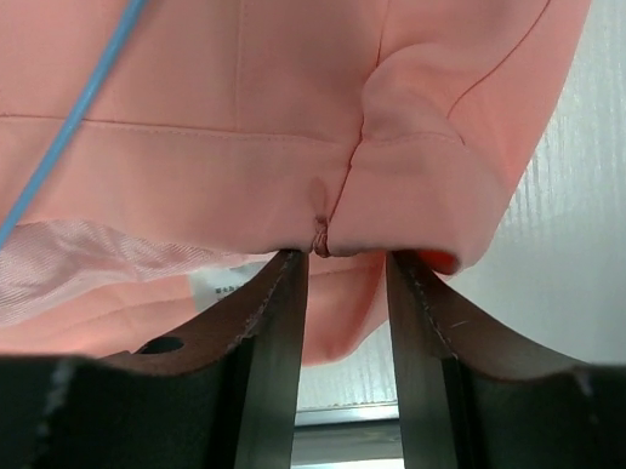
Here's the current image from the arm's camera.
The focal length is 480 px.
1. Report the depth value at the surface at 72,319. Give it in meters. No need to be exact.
Relative to the camera, the surface at 72,319 sits at a depth of 0.19 meters.
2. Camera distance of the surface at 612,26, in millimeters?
The camera sees the surface at 612,26 at a depth of 162 millimeters.
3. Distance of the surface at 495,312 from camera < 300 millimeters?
Yes
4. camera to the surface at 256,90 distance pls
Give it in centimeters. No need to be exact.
Measured from the camera, the surface at 256,90 is 15 centimeters away.
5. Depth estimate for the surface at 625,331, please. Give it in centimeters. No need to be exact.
The z-distance from the camera to the surface at 625,331 is 18 centimeters.
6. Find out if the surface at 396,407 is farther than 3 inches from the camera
Yes
